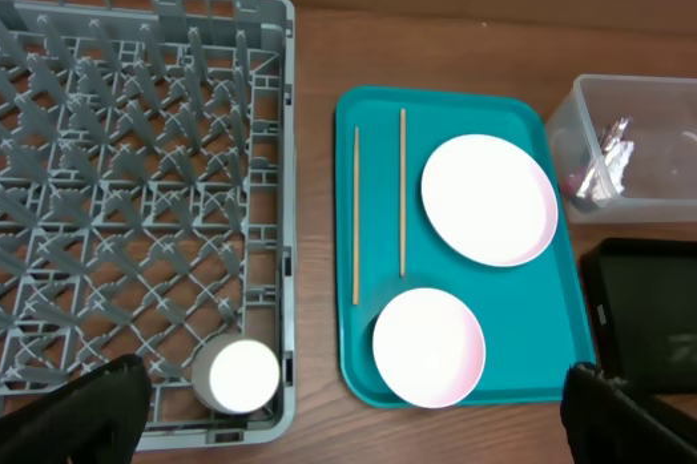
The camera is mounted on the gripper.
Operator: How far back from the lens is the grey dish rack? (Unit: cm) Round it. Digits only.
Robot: 47
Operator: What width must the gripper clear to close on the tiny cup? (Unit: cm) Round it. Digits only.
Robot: 8
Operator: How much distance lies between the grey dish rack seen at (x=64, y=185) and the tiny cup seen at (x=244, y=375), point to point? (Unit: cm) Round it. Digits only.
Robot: 31
